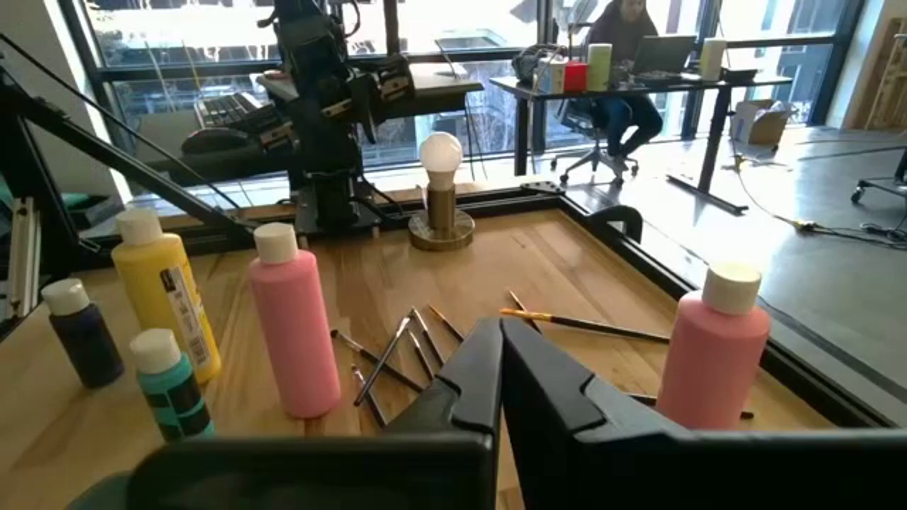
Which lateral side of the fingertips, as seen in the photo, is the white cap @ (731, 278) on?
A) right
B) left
A
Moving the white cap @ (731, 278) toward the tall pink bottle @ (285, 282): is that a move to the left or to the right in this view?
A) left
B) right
A
